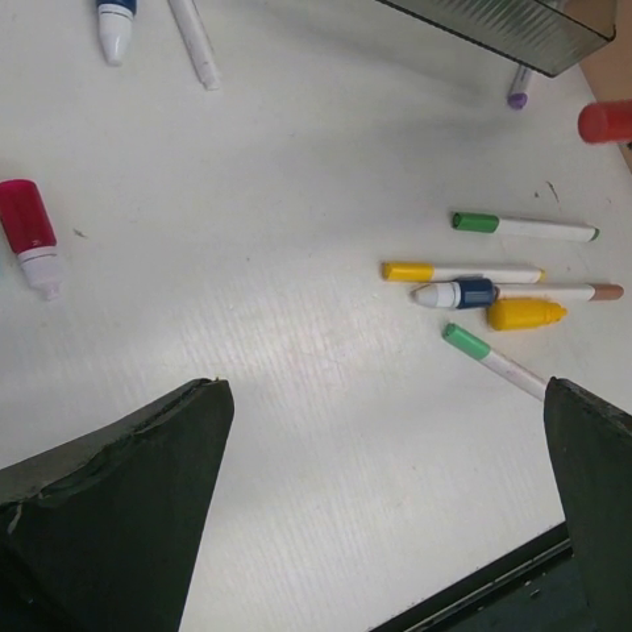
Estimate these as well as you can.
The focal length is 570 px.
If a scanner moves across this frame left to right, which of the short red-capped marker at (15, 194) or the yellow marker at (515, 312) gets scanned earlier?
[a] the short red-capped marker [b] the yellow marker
a
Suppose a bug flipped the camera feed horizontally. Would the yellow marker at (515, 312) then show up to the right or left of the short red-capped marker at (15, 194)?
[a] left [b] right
a
